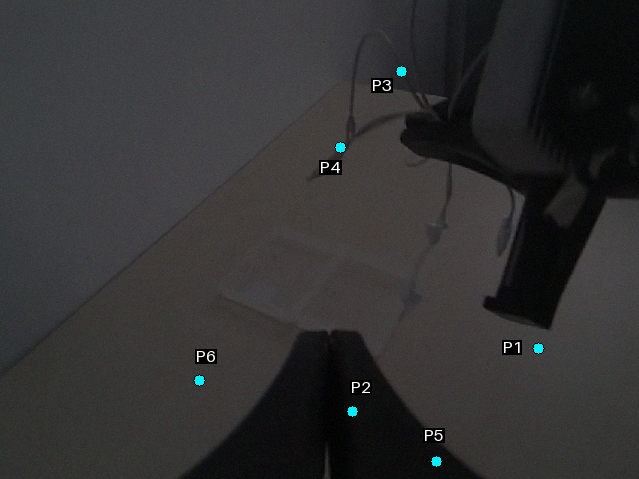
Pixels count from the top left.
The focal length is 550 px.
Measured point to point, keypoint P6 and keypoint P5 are 456 millimetres apart.
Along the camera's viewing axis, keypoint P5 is 72 millimetres out.
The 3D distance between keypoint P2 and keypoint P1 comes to 454 millimetres.
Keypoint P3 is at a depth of 1146 millimetres.
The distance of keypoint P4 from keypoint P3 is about 454 millimetres.
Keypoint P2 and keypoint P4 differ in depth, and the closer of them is keypoint P2.
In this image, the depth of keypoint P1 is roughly 491 millimetres.
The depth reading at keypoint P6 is 500 millimetres.
